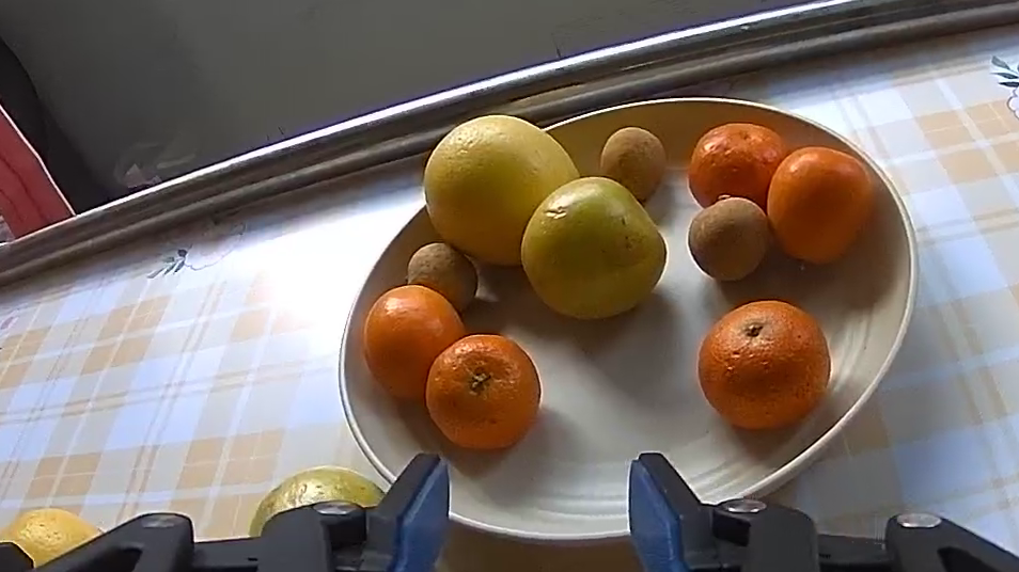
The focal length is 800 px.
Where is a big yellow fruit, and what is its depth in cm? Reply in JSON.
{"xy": [494, 170], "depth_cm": 28.2}
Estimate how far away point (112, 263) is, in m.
0.45
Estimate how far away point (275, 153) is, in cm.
41.5
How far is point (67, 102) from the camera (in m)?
1.50
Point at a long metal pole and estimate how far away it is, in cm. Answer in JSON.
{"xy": [677, 60], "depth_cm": 36.6}
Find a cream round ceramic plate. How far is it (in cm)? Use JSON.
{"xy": [618, 382], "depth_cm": 25.6}
